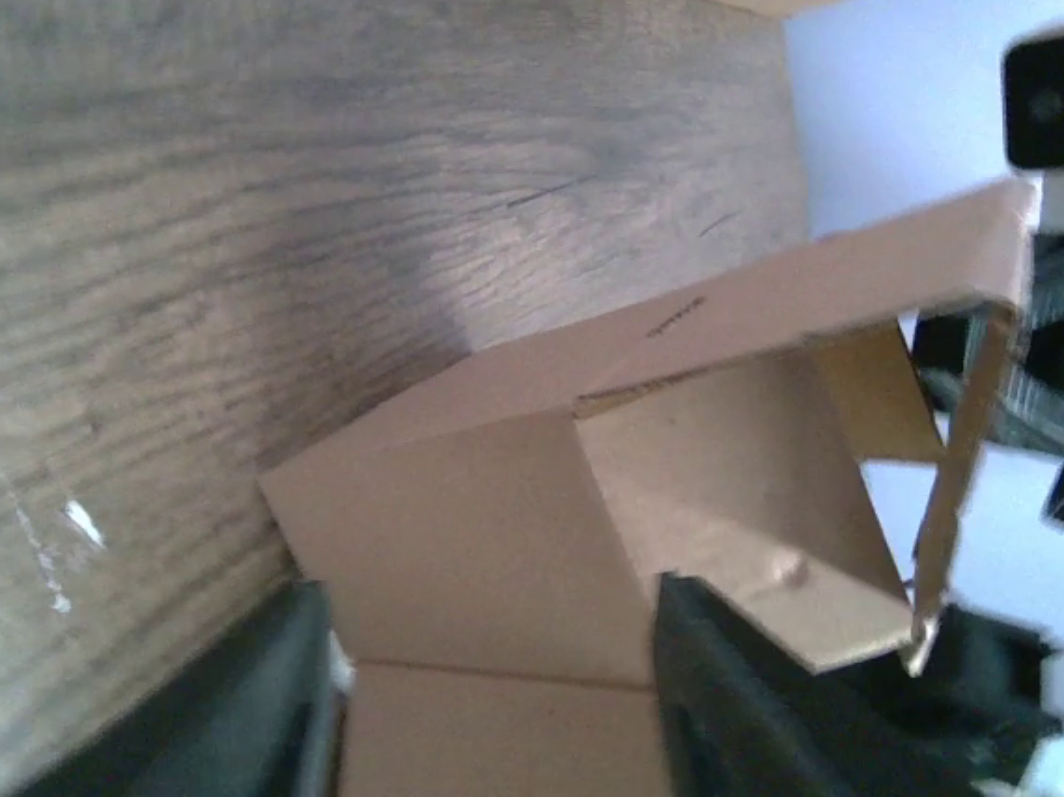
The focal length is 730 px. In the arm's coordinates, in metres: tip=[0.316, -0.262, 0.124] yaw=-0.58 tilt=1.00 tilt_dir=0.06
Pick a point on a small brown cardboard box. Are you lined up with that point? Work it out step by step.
Small brown cardboard box: at (490, 527)
Going straight down, the gripper lands at: (102, 539)
Error right in the picture ≈ 0.041 m
Error up in the picture ≈ 0.005 m
Picture right, in the arm's axes = (cos(yaw), sin(yaw)) = (cos(-0.58), sin(-0.58)) = (0.836, -0.548)
Picture up, in the arm's axes = (-sin(yaw), cos(yaw)) = (0.548, 0.836)
Move = error right × picture right + error up × picture up = 0.041 × (0.836, -0.548) + 0.005 × (0.548, 0.836) = (0.037, -0.018) m
Goal = tip + move = (0.316, -0.262) + (0.037, -0.018) = (0.353, -0.280) m
Length of the move = √(0.037² + (-0.018)²) = 0.041 m
Lined up (within 0.02 m)? 0.041 ≥ 0.02, so no
